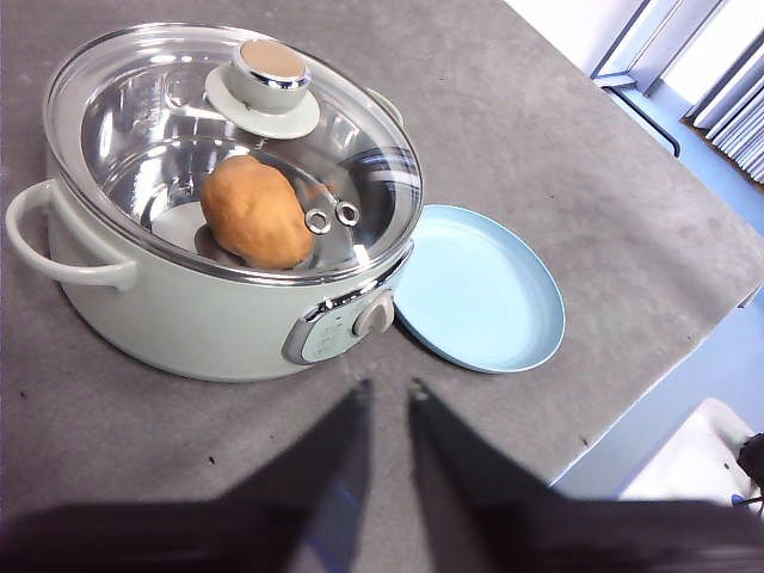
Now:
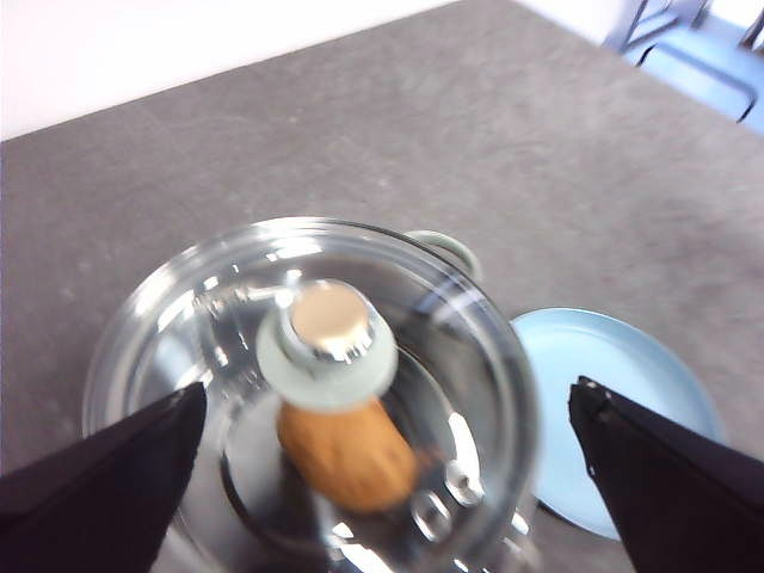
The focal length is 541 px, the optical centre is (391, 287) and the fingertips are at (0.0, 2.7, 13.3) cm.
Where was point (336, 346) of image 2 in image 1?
[272, 77]
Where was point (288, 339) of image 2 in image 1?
[236, 64]
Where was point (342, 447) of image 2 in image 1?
[256, 201]
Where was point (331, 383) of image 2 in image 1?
[260, 114]
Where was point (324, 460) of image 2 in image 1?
[238, 207]
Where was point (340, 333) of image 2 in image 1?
[277, 75]
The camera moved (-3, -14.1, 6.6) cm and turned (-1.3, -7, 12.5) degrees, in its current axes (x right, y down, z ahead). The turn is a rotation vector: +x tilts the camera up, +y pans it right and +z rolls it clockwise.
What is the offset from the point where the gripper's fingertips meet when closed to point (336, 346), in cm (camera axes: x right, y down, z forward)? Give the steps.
Match in image 1: (272, 77)
Lens distortion: small
Corrected for the turn = (272, 77) rotated by (1.3, 7, -12.5) degrees = (296, 91)
Parallax in y = 91 - 346 = -255 px
Pixels from centre = 91 - 287 = -196 px
Depth = (focal length × move down - pixels from centre × move ahead) / parallax = (541 × (-14.1) - (-196) × 6.6) / (-255) = (-7628.1 - (-1293.6)) / (-255) = -6334.5 / (-255) = 24.8 cm
Right of the camera = (x - centre x) × depth / focal length = (336 - 391) × 24.8 / 541 = -2.5 cm
Down from the camera = (y - centre y) × depth / focal length = (346 - 287) × 24.8 / 541 = 2.7 cm
Offset = (right, down, depth) - fingertips = (-2.5, 2.7, 24.8) - (0.0, 2.7, 13.3) = (-2.5, 0.0, 11.5) cm
Would closing now pinch that exact spot? no
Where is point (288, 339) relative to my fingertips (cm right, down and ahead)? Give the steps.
Match in image 1: (236, 64)
Lens distortion: small
Corrected for the turn = (236, 64) rotated by (1.3, 7, -12.5) degrees = (260, 88)
Parallax in y = 88 - 339 = -251 px
Pixels from centre = 88 - 287 = -199 px
Depth = (focal length × move down - pixels from centre × move ahead) / parallax = (541 × (-14.1) - (-199) × 6.6) / (-251) = (-7628.1 - (-1313.4)) / (-251) = -6314.7 / (-251) = 25.2 cm
Right of the camera = (x - centre x) × depth / focal length = (288 - 391) × 25.2 / 541 = -4.8 cm
Down from the camera = (y - centre y) × depth / focal length = (339 - 287) × 25.2 / 541 = 2.4 cm
Offset = (right, down, depth) - fingertips = (-4.8, 2.4, 25.2) - (0.0, 2.7, 13.3) = (-4.8, -0.3, 11.9) cm
Would closing now pinch that exact spot? no
